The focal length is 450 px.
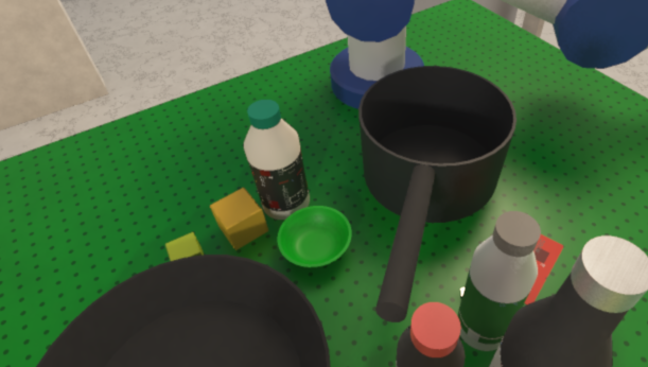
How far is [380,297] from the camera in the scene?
313 millimetres

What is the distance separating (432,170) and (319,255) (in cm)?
15.0

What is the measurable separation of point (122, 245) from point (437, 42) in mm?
557

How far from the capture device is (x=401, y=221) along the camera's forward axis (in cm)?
37.1

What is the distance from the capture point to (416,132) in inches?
23.24

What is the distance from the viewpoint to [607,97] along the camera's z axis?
23.90 inches

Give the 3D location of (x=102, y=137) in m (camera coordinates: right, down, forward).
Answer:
(-0.302, -0.064, 0.649)

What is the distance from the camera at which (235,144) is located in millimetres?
613

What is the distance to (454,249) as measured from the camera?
0.469 m

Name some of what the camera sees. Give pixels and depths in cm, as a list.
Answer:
- pot [432, 133]: 58.6 cm
- bottle [498, 280]: 31.5 cm
- bowl [314, 237]: 49.5 cm

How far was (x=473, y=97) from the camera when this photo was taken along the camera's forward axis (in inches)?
20.99

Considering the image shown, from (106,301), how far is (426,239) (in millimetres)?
314

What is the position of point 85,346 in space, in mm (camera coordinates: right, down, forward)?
(-205, 141, 417)

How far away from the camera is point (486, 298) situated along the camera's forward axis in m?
0.334
